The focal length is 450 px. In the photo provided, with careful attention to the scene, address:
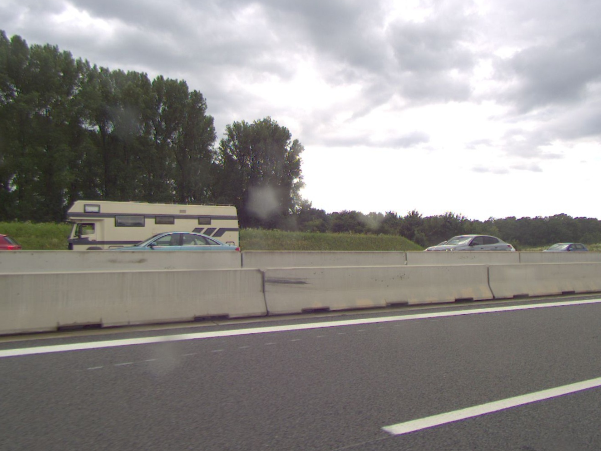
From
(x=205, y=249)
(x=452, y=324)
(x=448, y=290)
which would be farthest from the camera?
(x=205, y=249)

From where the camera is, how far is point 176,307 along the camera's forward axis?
732cm

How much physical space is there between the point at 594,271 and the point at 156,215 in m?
20.1

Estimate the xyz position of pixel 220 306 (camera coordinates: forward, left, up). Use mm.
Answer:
(7807, 1400, -1362)

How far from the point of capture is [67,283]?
6.68m

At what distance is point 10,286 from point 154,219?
1847cm

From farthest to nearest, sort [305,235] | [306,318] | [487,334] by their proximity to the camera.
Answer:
[305,235], [306,318], [487,334]

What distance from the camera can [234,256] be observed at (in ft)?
41.2

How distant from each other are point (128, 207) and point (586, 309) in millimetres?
21169

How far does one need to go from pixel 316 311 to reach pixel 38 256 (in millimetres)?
6634

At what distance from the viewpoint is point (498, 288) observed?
11.1 meters

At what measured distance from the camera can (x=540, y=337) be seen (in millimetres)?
6632

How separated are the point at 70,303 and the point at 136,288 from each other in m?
0.95

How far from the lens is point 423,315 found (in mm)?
8042

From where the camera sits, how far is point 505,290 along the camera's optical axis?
11.1 metres

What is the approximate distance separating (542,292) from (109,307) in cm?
1052

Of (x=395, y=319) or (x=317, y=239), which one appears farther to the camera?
(x=317, y=239)

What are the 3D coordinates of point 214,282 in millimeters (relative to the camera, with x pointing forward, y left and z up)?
(7765, 1494, -953)

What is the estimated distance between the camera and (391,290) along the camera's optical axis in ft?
31.2

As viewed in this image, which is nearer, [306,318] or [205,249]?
[306,318]

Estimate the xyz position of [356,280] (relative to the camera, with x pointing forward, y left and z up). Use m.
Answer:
(9.17, -1.14, -1.08)

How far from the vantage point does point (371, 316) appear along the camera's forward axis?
7863 mm

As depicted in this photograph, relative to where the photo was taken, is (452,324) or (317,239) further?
(317,239)
